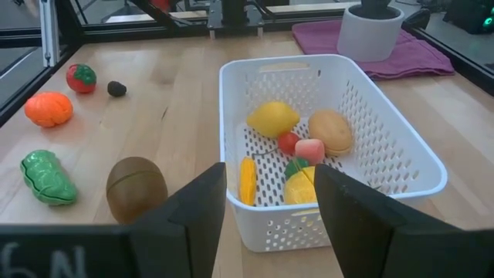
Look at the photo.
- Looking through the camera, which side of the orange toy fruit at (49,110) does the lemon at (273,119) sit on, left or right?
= right
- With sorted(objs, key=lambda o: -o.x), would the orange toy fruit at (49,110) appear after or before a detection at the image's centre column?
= after
